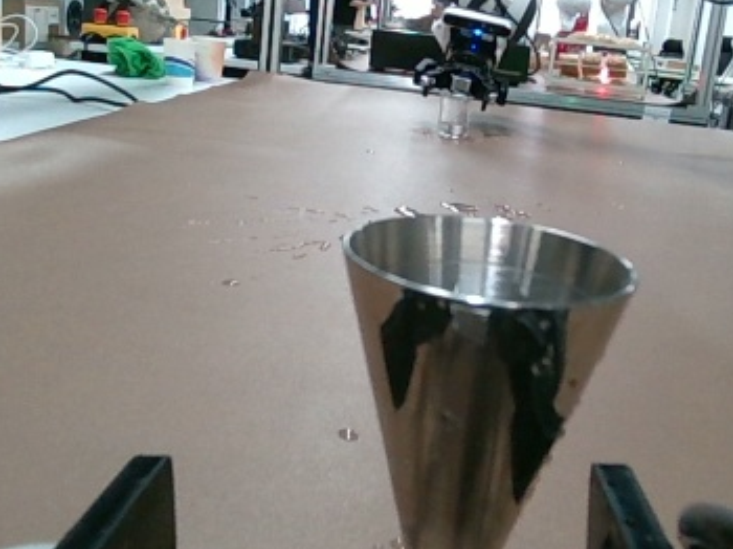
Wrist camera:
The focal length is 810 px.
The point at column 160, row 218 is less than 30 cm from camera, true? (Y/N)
N
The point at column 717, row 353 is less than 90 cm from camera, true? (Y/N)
Y
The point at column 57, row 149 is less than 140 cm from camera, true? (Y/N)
Y
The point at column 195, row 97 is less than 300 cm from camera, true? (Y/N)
Y
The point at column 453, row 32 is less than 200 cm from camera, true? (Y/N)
Y
